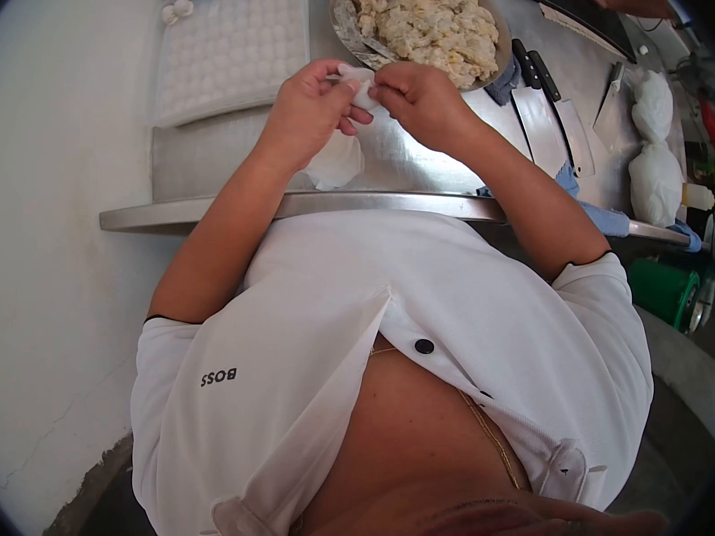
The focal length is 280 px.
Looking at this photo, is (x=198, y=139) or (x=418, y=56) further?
(x=198, y=139)

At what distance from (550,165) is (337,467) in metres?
0.592

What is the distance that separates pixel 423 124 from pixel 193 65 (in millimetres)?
432

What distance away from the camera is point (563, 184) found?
434 millimetres

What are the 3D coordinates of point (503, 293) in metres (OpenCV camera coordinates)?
(0.107, 0.019, 0.182)

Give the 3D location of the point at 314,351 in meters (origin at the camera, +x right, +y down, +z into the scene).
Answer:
(-0.025, 0.050, 0.158)

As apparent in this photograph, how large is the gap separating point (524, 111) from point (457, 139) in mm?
338

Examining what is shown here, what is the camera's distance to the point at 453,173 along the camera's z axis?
43.5 centimetres

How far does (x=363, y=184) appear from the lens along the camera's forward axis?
0.433 m

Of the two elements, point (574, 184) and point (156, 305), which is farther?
point (574, 184)

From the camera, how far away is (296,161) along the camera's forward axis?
0.763 feet

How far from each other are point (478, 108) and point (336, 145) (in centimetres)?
26.6

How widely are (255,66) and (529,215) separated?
0.452 metres

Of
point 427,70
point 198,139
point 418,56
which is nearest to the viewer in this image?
point 427,70

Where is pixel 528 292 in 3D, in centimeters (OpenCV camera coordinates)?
(13.4, 2.0, 18.5)

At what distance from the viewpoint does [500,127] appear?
407mm

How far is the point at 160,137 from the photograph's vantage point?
0.395 metres

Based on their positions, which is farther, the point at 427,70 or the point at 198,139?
the point at 198,139

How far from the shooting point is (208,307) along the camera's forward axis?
0.239 metres

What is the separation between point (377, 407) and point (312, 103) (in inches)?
9.25

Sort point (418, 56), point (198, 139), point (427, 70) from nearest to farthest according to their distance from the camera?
point (427, 70) < point (418, 56) < point (198, 139)

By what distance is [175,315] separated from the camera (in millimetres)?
235

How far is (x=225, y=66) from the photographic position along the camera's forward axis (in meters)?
0.331
